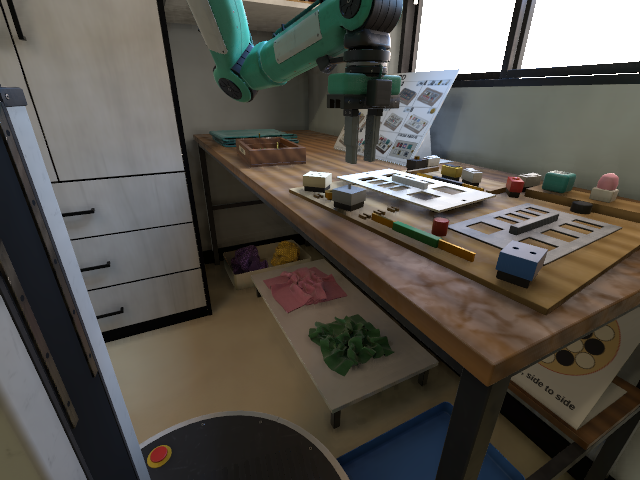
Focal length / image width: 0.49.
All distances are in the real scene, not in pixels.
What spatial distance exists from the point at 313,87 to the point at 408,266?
1734 mm

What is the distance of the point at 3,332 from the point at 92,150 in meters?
1.104

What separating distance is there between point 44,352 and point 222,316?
4.345 feet

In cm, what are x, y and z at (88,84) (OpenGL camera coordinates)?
(-75.1, 50.4, -104.8)

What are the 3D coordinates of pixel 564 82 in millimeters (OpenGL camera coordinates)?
(637, 410, -842)

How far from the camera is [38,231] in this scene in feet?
0.973

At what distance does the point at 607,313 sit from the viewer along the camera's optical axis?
1.098ft

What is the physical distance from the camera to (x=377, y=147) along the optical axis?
1.085 meters

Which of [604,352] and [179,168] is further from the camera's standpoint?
[179,168]

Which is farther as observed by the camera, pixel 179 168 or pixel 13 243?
pixel 179 168

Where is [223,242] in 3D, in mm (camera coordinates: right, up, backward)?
(-610, -16, -2042)

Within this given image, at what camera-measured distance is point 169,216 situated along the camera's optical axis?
4.300ft

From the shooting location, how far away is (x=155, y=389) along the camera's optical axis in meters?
1.168

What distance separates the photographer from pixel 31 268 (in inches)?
11.05

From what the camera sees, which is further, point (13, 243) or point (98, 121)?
point (98, 121)

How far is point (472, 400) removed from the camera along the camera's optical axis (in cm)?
30.3

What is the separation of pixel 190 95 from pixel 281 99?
498 mm

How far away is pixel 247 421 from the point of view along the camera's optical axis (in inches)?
30.05

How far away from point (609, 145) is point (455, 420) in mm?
741

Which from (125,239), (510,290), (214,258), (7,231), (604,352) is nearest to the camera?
(7,231)

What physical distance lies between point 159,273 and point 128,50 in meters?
0.830

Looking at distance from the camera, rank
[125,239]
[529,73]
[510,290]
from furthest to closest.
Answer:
[125,239] > [529,73] > [510,290]

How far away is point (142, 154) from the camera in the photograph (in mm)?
1188
